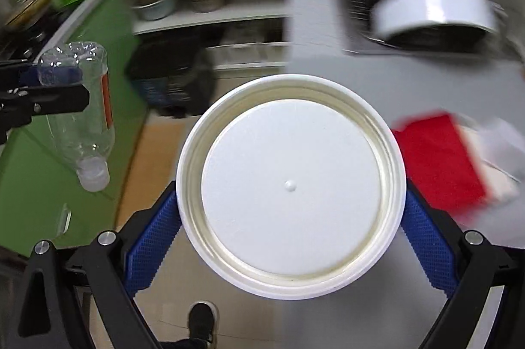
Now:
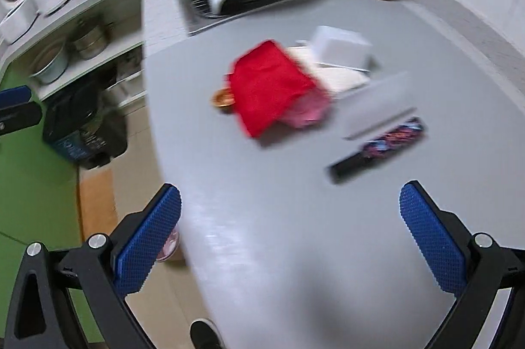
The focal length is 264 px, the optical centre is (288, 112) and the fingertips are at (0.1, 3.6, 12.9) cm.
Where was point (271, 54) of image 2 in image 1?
[447, 133]
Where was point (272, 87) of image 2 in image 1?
[448, 178]
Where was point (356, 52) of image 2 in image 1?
[520, 162]
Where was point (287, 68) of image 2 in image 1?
[463, 161]
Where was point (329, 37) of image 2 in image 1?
[506, 139]
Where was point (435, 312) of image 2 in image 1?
out of view
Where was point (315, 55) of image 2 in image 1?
[484, 149]
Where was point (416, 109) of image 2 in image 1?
out of view
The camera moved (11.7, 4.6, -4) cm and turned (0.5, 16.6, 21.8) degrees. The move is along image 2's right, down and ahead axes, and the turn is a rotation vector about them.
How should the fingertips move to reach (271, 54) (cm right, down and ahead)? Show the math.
Same point in image 1: (447, 133)
Lens distortion: too large to triangulate
Depth by eye ~ 33.5 cm
Right of the camera ~ -2.1 cm
Down from the camera ~ -7.5 cm
Offset = (right, down, depth) - fingertips = (-2.1, -7.5, 33.5) - (0.1, 3.6, 12.9) = (-2.2, -11.1, 20.6) cm
Between the fingers? no
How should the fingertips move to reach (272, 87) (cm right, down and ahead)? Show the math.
Same point in image 1: (448, 178)
Lens distortion: too large to triangulate
Depth by eye ~ 29.3 cm
Right of the camera = (x - centre x) * depth / focal length = (272 - 288) * 29.3 / 264 = -1.8 cm
Down from the camera = (y - centre y) * depth / focal length = (87 - 112) * 29.3 / 264 = -2.8 cm
Offset = (right, down, depth) - fingertips = (-1.8, -2.8, 29.3) - (0.1, 3.6, 12.9) = (-1.9, -6.4, 16.4) cm
Between the fingers? no
